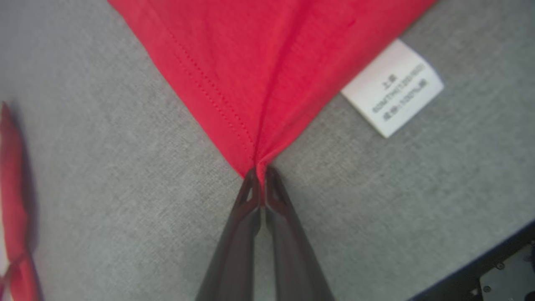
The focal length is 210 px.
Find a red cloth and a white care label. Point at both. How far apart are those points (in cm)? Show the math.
Red cloth: pixel (257, 59), depth ≈ 8.4 cm
White care label: pixel (398, 84), depth ≈ 7.3 cm
Difference across the image ≈ 5.4 cm
Depth difference = 8.4 - 7.3 = 1.1 cm
Straight-line distance = √(difference across the image² + depth difference²) = √(5.4² + 1.1²) = 5.5 cm
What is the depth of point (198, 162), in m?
0.097
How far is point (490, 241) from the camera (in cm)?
7.3
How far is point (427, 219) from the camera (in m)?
0.080
